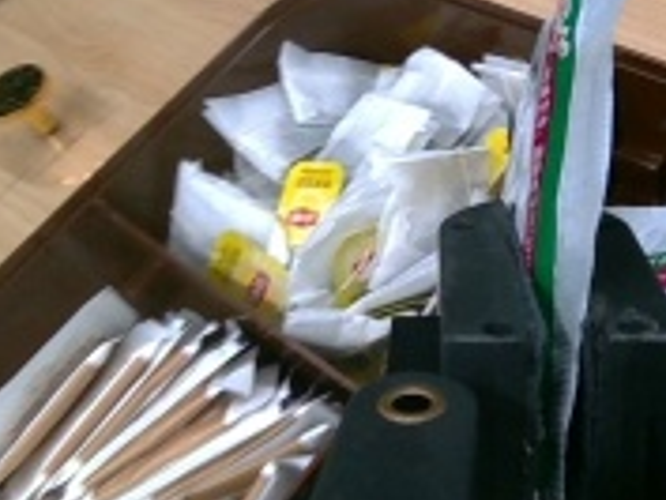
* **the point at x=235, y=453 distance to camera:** 22 cm
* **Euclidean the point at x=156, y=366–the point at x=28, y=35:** 26 cm
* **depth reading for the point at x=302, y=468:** 21 cm
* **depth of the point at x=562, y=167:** 8 cm
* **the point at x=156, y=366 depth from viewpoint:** 27 cm
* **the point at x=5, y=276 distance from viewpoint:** 27 cm
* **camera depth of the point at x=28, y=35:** 46 cm
